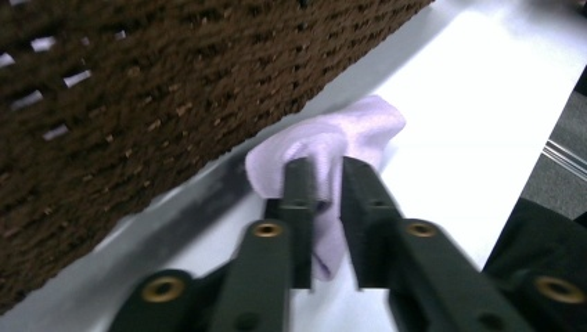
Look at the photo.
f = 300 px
(1) Please report the distance between the lens and the sock seen at (x=350, y=127). Answer in a sentence.
Solution: It's 14.3 centimeters away.
(2) Please report the distance between the lens and the basket wall seen at (x=139, y=104). Answer in a sentence.
Solution: It's 9.5 centimeters away.
(3) Please report the distance between the lens and the spot at (x=105, y=21). Answer in a sentence.
Solution: It's 7.2 centimeters away.
(4) Please report the distance between the lens and the spot at (x=128, y=42). Answer in a sentence.
Solution: It's 7.9 centimeters away.
(5) Please report the distance between the lens and the spot at (x=368, y=282). Answer in a sentence.
Solution: It's 7.9 centimeters away.
